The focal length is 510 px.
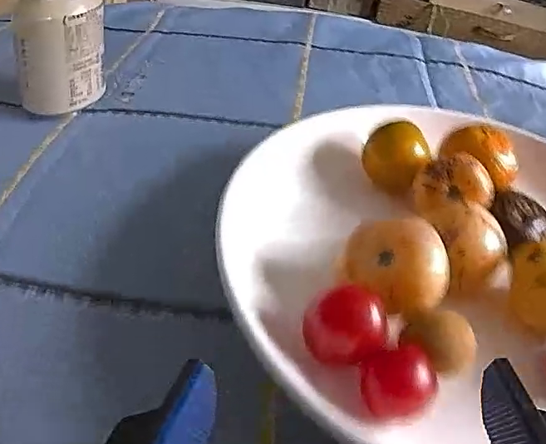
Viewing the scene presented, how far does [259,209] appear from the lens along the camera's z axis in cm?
23.1

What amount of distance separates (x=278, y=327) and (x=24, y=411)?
0.106m

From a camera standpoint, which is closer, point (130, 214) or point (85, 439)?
point (85, 439)

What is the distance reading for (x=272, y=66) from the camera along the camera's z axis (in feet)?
1.381

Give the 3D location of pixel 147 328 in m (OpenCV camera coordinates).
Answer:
(-0.053, 0.043, 0.205)

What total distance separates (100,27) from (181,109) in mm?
83

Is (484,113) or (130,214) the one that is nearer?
(130,214)

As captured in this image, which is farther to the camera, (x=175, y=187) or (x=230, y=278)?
(x=175, y=187)

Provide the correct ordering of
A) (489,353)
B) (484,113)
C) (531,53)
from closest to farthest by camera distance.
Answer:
(489,353) < (484,113) < (531,53)

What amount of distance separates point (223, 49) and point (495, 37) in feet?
3.261

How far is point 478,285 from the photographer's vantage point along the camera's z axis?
210 millimetres

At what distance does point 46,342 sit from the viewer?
193 mm

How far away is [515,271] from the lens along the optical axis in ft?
0.659

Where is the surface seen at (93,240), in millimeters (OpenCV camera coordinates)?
(-89, 9, 241)

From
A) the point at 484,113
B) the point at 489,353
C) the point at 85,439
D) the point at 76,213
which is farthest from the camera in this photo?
the point at 484,113

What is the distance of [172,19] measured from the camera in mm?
490

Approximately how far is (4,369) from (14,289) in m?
0.043

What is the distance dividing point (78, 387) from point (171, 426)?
108 mm

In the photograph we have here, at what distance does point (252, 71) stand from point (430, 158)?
0.196m

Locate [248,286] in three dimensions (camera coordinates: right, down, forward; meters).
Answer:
(-0.009, 0.024, 0.189)

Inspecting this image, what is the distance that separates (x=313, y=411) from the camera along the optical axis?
14.2 cm

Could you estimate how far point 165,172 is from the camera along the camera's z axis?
0.948 ft

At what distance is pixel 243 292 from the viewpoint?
0.178 m
